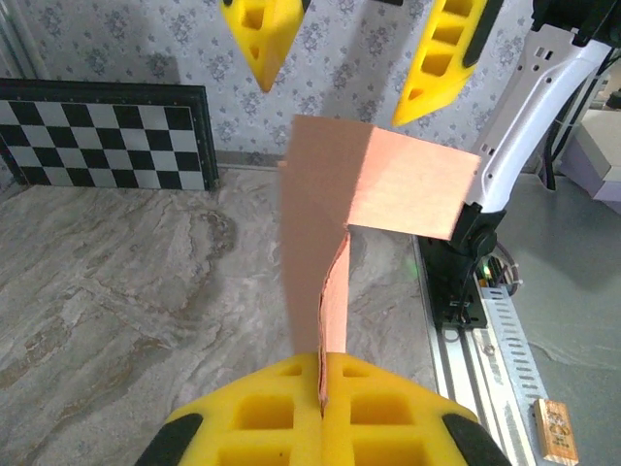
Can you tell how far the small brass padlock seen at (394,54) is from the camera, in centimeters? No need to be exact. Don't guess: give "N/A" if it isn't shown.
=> N/A
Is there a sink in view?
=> No
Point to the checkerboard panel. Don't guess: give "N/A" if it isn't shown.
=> (107,136)
